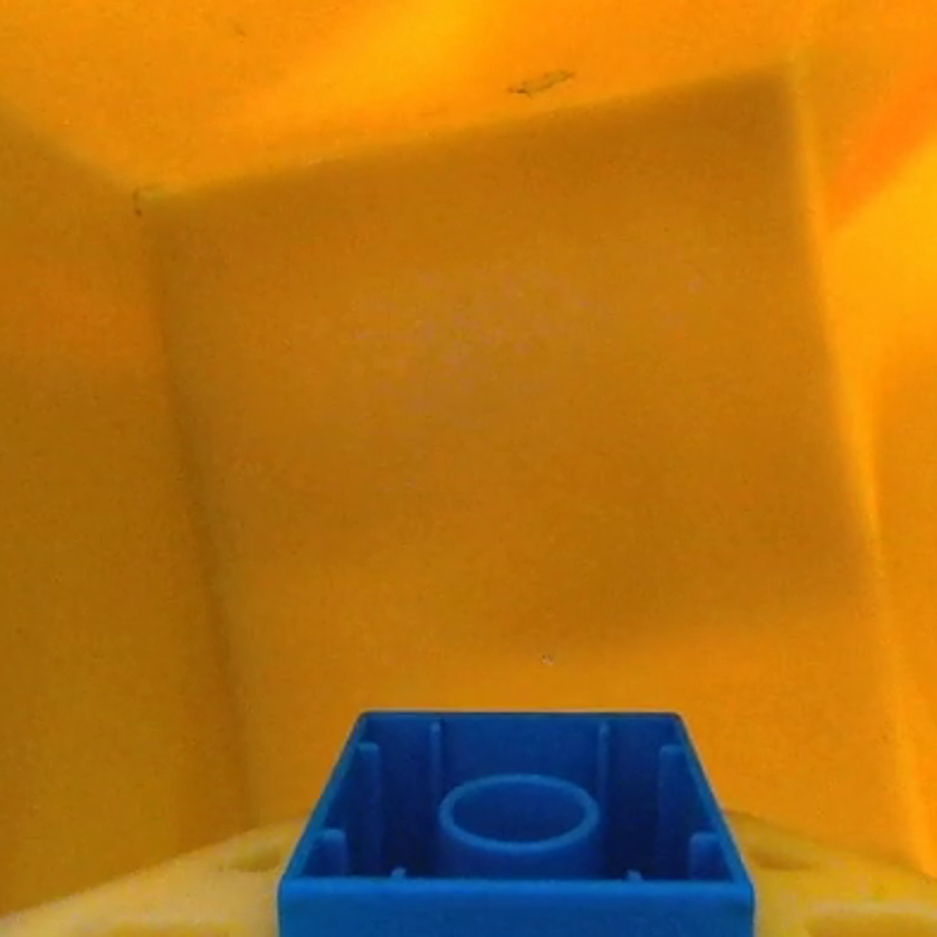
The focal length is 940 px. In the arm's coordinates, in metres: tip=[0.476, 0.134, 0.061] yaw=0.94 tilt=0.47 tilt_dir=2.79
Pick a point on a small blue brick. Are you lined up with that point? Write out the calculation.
Small blue brick: at (515, 887)
Going straight down, the gripper lands at: (518, 857)
Offset right in the picture ≈ 0.004 m
Offset up in the picture ≈ 0.010 m, after correcting for the viewing angle (in raw pixels, the point is below the landing spot)
Picture right, in the arm's axes = (cos(yaw), sin(yaw)) = (cos(0.94), sin(0.94)) = (0.590, 0.808)
Picture up, in the arm's axes = (-sin(yaw), cos(yaw)) = (-0.808, 0.590)
Move = offset right × picture right + offset up × picture up = 0.004 × (0.590, 0.808) + 0.010 × (-0.808, 0.590) = (-0.006, 0.009) m
Target = tip + move = (0.476, 0.134) + (-0.006, 0.009) = (0.470, 0.143) m
Length of the move = √((-0.006)² + 0.009²) = 0.011 m
Lined up (within 0.02 m)? 0.011 < 0.02, so yes
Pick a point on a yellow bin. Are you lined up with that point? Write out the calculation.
Yellow bin: at (737, 323)
Going straight down, the gripper lands at: (518, 857)
Offset right in the picture ≈ 0.026 m
Offset up in the picture ≈ 0.061 m
Picture right, in the arm's axes = (cos(yaw), sin(yaw)) = (cos(0.94), sin(0.94)) = (0.590, 0.808)
Picture up, in the arm's axes = (-sin(yaw), cos(yaw)) = (-0.808, 0.590)
Move = offset right × picture right + offset up × picture up = 0.026 × (0.590, 0.808) + 0.061 × (-0.808, 0.590) = (-0.034, 0.057) m
Target = tip + move = (0.476, 0.134) + (-0.034, 0.057) = (0.442, 0.191) m
Length of the move = √((-0.034)² + 0.057²) = 0.066 m
Lined up (within 0.02 m)? 0.066 ≥ 0.02, so no
